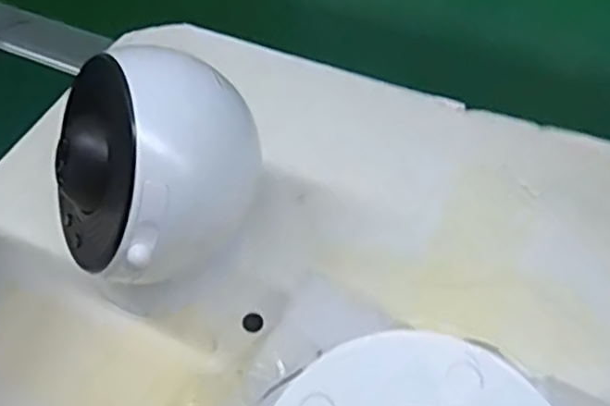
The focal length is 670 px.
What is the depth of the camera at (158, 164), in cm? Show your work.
Opposite edges: (154, 45), (154, 284)
Actual size ≈ 10.6 cm
Size in pixels = 284 - 45 = 239 px
Distance from the camera = focal length · actual size / size in pixels = 670 · 10.6 / 239 = 29.7 cm
